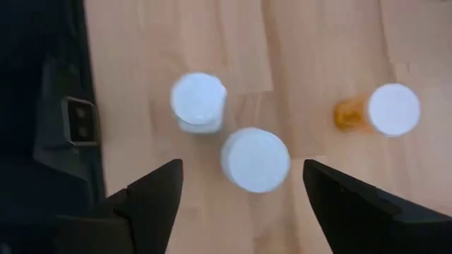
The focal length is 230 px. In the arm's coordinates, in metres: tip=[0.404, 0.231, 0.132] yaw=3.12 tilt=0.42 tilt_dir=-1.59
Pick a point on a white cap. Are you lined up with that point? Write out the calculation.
White cap: at (394, 104)
Spot straight below the gripper: (241, 160)
Error right in the picture ≈ 0.131 m
Error up in the picture ≈ 0.044 m
Picture right, in the arm's axes = (cos(yaw), sin(yaw)) = (cos(3.12), sin(3.12)) = (-1.000, 0.022)
Picture up, in the arm's axes = (-sin(yaw), cos(yaw)) = (-0.022, -1.000)
Move = error right * picture right + error up * picture up = 0.131 * (-1.000, 0.022) + 0.044 * (-0.022, -1.000) = (-0.132, -0.041) m
New position = tip + move = (0.404, 0.231) + (-0.132, -0.041) = (0.272, 0.190) m
Length of the move = sqrt((-0.132)^2 + (-0.041)^2) = 0.138 m
Lined up (within 0.02 m)? 0.138 >= 0.02, so no
